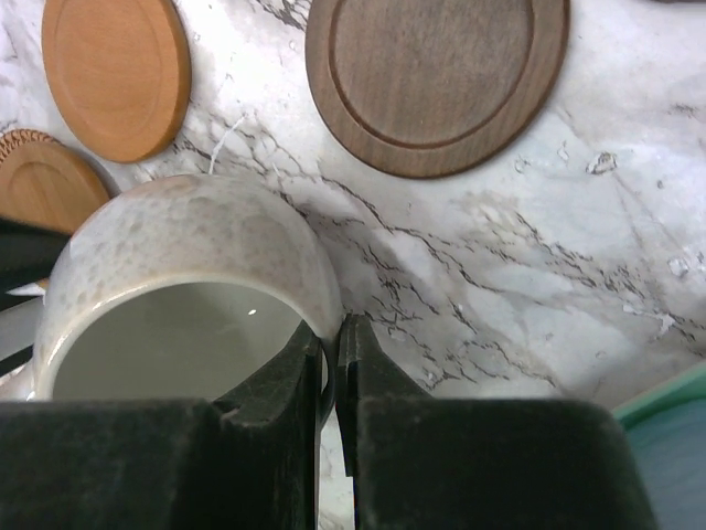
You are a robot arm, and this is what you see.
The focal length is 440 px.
Give the 3D distance separating the white cup at x=177, y=253 and the coasters at x=436, y=77.
=> About 102 millimeters
Determine whether the surface at x=148, y=258 or the coasters at x=436, y=77 is closer to the camera.
=> The surface at x=148, y=258
Along the viewing direction, how far away is the white cup at x=177, y=253?
=> About 112 millimeters
Next: the surface at x=564, y=320 or the surface at x=535, y=31, which is closer to the camera?
=> The surface at x=535, y=31
Tell me the distance from the viewpoint to the surface at x=157, y=234.
=> About 117 millimeters
